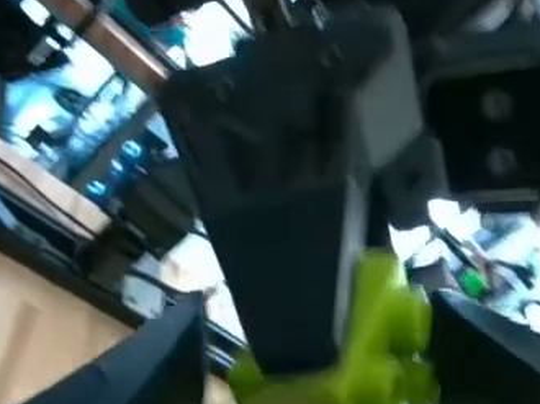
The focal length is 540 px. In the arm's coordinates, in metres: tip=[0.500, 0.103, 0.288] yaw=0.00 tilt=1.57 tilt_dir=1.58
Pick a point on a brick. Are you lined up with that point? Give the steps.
Brick: pixel (339, 373)
Spot straight below the gripper: below the picture
Offset right in the picture: about -0.006 m
Offset up in the picture: about -0.028 m (measured parallel to the ground, though from here the point appears above the landing spot)
Picture right, in the arm's axes = (cos(yaw), sin(yaw)) = (cos(0.00), sin(0.00)) = (1.000, 0.000)
Picture up, in the arm's axes = (-sin(yaw), cos(yaw)) = (0.000, 1.000)
Move = offset right * picture right + offset up * picture up = -0.006 * (1.000, 0.000) + (-0.028) * (0.000, 1.000) = (-0.006, -0.028) m
New position = tip + move = (0.500, 0.103) + (-0.006, -0.028) = (0.494, 0.075) m
Length of the move = sqrt((-0.006)^2 + (-0.028)^2) = 0.029 m
Lined up (within 0.02 m)? 0.029 >= 0.02, so no
